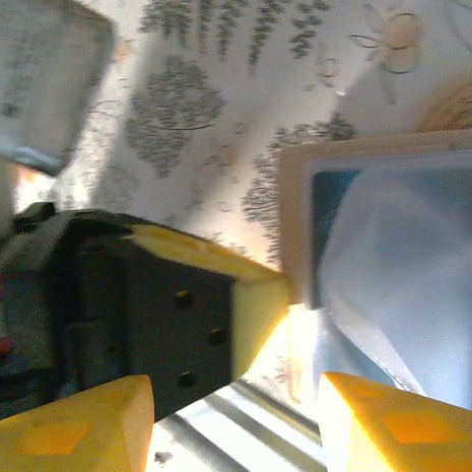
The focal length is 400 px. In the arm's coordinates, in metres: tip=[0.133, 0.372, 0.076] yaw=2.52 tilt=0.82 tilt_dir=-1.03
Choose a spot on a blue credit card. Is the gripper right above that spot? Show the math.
Blue credit card: pixel (335, 194)
Spot straight below the gripper: (354, 328)
Error right in the image ≈ -0.011 m
Error up in the image ≈ 0.045 m
Image right, in the arm's axes = (cos(yaw), sin(yaw)) = (cos(2.52), sin(2.52)) = (-0.813, 0.582)
Image up, in the arm's axes = (-sin(yaw), cos(yaw)) = (-0.582, -0.813)
Move = error right · image right + error up · image up = -0.011 · (-0.813, 0.582) + 0.045 · (-0.582, -0.813) = (-0.017, -0.043) m
New position = tip + move = (0.133, 0.372) + (-0.017, -0.043) = (0.116, 0.329) m
Length of the move = √((-0.017)² + (-0.043)²) = 0.046 m
Lined up (within 0.02 m)? 0.046 ≥ 0.02, so no
